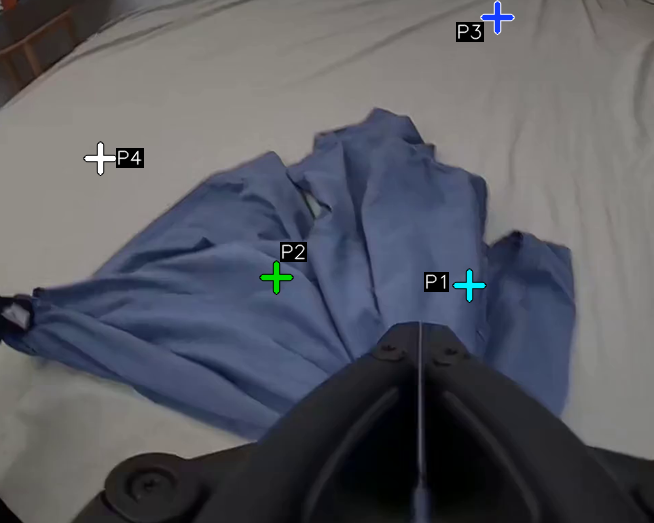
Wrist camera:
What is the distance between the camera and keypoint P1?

~10.7in

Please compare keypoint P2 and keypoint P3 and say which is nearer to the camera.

keypoint P2

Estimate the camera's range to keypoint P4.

~21.7in

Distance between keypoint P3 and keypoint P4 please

~31.9in

